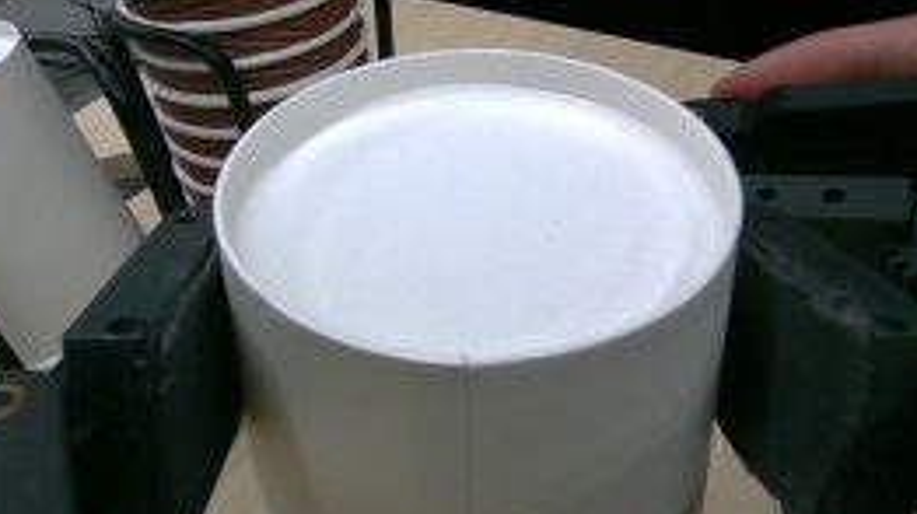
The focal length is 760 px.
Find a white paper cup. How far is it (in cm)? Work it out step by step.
Position in the image: (477, 211)
Edge pixels: (239, 330), (722, 330)
Apparent size = 722 - 239 = 483 px
True size ≈ 4.8 cm
Distance = focal length × true size / apparent size = 760 × 4.8 / 483 = 7.6 cm
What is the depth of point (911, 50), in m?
0.149
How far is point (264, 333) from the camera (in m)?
0.074
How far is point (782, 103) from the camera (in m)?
0.140
